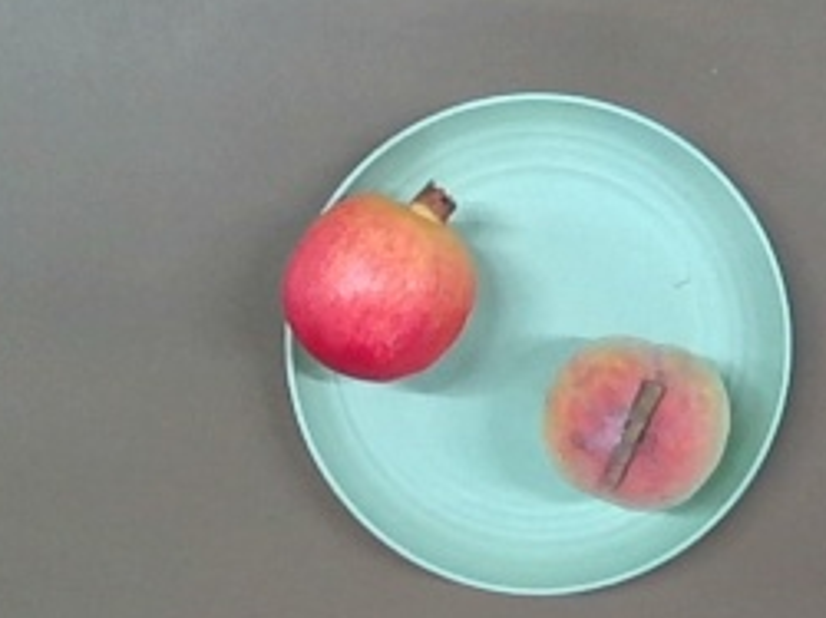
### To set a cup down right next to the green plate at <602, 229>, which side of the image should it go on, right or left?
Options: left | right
right

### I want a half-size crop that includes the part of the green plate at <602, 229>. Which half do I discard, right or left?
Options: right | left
left

